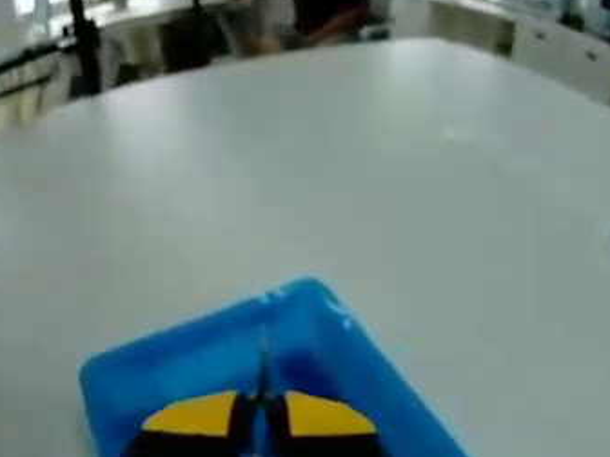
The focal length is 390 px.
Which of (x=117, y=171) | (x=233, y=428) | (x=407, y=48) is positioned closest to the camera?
(x=233, y=428)

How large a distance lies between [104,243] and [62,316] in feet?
0.258

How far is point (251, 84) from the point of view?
0.587 metres

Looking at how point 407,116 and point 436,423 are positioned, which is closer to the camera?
point 436,423

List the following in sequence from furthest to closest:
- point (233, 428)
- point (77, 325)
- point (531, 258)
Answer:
point (531, 258)
point (77, 325)
point (233, 428)

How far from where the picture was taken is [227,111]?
0.495 meters

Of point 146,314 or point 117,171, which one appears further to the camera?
point 117,171

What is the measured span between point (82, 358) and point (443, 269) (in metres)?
0.256

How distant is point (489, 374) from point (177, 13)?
2062 millimetres

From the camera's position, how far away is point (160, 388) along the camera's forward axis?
0.564 ft

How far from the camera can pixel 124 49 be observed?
215.7 cm

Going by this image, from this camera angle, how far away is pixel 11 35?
8.410 ft

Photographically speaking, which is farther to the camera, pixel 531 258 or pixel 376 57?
pixel 376 57

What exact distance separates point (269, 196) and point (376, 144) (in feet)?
0.520

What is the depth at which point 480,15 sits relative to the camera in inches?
100.74

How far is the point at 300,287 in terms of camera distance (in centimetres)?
18.8

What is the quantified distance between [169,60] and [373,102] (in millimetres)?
2163

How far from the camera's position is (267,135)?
439 mm

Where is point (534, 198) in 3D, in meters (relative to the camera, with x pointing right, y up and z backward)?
(0.242, 0.027, -0.352)

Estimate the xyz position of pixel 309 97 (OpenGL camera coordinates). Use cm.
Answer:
(0.9, 19.2, -54.1)

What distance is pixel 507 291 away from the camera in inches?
10.13

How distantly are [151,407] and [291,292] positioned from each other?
94 millimetres

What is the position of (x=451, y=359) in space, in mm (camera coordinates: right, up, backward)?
(91, -80, -215)
